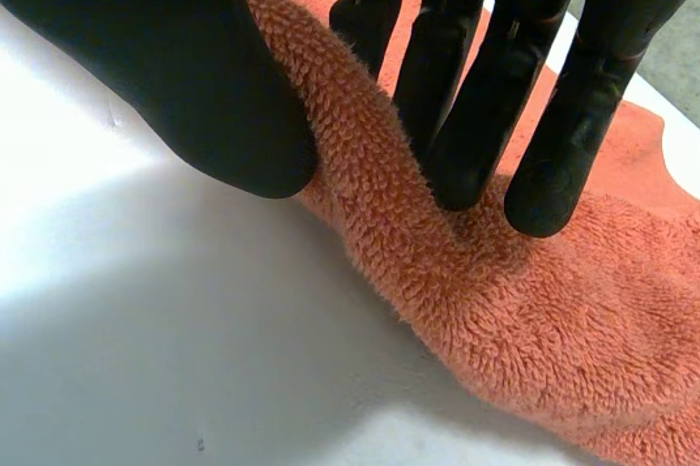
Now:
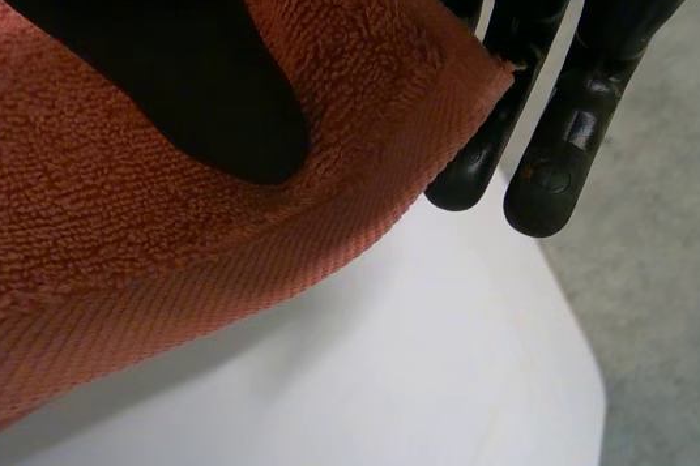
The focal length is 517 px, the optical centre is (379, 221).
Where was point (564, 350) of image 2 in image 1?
out of view
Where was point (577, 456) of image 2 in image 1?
out of view
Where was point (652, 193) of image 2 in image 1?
out of view
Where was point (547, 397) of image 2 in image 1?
out of view
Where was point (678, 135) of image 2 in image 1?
out of view
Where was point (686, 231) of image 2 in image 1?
out of view
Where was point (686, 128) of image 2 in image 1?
out of view
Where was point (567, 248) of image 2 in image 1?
out of view
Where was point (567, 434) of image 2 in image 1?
out of view
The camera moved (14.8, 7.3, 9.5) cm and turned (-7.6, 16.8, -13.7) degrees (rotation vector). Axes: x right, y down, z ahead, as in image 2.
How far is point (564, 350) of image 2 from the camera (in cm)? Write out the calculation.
Same point in image 1: out of view, so can't triangulate
Estimated depth: about 48.9 cm
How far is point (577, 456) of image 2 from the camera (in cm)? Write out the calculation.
Same point in image 1: out of view, so can't triangulate
Estimated depth: about 42.0 cm
